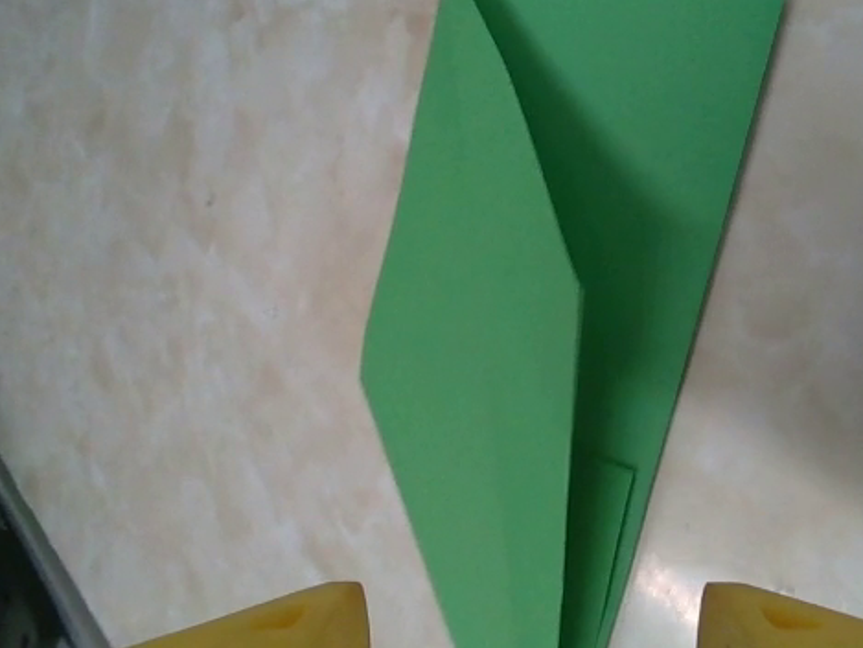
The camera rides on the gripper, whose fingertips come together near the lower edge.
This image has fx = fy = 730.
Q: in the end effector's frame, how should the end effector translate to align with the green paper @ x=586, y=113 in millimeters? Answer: right 12 mm, up 49 mm
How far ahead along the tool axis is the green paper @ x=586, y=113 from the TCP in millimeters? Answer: 99 mm
